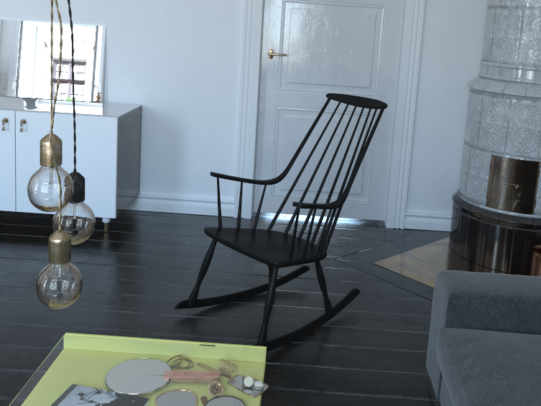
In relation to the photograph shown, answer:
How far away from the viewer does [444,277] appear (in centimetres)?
231

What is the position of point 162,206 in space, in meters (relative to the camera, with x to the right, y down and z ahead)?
(-0.74, 0.02, 4.40)

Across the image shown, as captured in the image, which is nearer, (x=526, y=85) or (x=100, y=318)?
(x=100, y=318)

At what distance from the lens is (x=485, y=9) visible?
3920 millimetres

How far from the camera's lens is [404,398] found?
2.45 meters

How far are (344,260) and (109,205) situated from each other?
4.69 ft

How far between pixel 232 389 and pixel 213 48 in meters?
7.57

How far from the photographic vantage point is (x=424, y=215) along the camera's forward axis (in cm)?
431

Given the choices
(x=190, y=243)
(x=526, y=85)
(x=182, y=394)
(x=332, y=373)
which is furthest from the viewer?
(x=182, y=394)

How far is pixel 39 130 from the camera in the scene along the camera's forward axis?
3748 mm

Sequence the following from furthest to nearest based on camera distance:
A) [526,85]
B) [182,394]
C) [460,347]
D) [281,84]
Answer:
[182,394] > [281,84] > [526,85] > [460,347]

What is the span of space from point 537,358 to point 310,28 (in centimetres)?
271

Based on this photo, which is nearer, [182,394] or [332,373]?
[332,373]

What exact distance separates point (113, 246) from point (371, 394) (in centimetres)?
189

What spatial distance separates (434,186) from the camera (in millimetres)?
4271

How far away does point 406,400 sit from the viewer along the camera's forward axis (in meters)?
2.43

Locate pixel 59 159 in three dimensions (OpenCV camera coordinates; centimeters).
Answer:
(-36, -7, 108)

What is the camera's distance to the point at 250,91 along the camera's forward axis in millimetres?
4132

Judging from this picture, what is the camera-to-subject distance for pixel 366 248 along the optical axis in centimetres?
393

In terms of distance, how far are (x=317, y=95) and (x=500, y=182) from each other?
131cm

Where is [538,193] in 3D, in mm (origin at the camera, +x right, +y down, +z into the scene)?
(1510, -51, 3532)

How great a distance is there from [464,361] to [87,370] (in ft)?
26.2

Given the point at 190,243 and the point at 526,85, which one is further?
the point at 190,243
